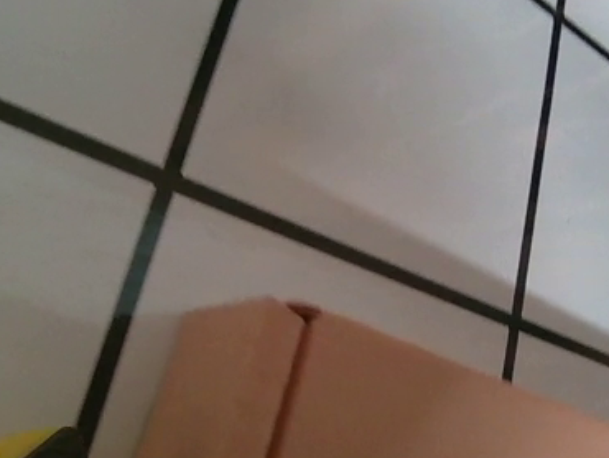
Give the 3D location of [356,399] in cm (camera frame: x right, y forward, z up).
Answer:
(0.8, 9.7, -2.5)

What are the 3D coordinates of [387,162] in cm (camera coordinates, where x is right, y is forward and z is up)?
(2.0, 15.7, 1.6)

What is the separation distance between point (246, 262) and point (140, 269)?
0.021 metres

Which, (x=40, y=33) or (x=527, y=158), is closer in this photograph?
(x=40, y=33)

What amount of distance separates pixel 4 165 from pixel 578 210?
155 mm

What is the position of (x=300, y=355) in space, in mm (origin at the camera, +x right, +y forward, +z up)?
(0, 94, -18)

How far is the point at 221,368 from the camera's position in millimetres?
100

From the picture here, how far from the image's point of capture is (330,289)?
0.144 meters

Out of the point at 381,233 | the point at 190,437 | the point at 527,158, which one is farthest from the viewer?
the point at 527,158

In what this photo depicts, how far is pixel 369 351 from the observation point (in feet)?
0.328

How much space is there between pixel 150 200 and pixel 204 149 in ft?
0.052

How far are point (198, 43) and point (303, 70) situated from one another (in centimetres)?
2.5

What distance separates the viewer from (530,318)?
0.574 ft

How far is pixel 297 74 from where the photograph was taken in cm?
14.8

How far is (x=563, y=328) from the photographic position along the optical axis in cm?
18.2

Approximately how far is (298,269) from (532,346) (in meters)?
0.075

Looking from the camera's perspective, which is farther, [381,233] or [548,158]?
[548,158]

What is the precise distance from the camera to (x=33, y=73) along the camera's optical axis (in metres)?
0.120

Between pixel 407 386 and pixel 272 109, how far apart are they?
0.069 m

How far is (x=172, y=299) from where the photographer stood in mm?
126

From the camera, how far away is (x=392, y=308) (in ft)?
0.499

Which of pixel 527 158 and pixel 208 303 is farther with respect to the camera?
pixel 527 158

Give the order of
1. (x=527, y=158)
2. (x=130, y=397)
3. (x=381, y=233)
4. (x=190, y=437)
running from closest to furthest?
(x=190, y=437) → (x=130, y=397) → (x=381, y=233) → (x=527, y=158)
